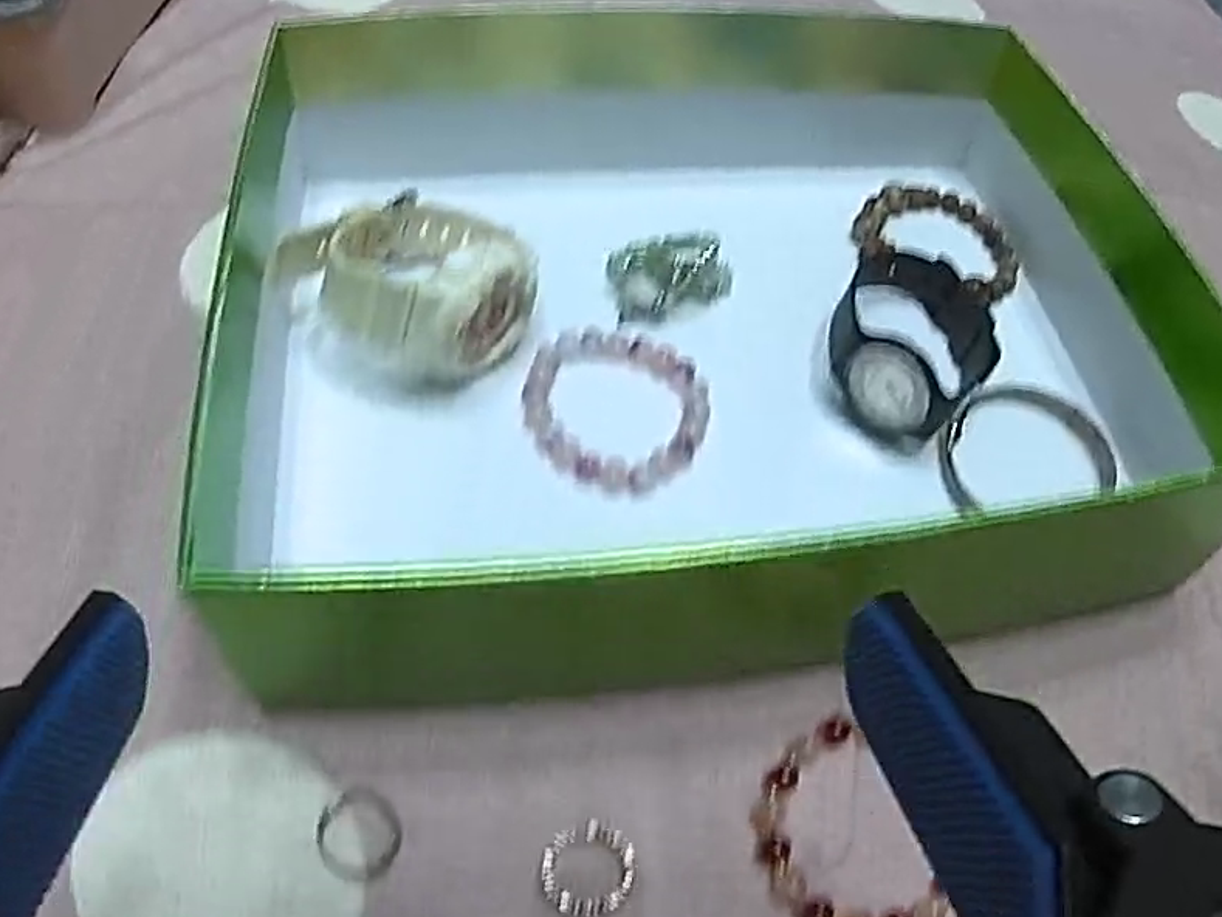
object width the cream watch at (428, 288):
2.8 inches
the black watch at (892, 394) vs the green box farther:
the black watch
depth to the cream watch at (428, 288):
10.2 inches
